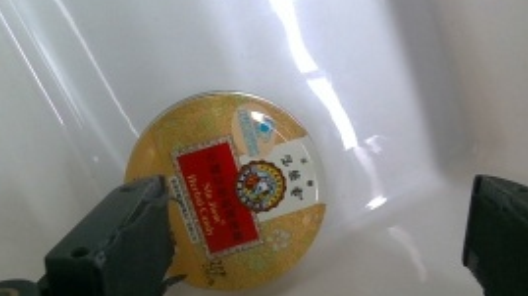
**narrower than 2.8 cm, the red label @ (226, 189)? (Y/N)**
Y

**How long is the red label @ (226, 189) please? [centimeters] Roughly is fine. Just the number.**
4

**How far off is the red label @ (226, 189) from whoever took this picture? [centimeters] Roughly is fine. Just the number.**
15

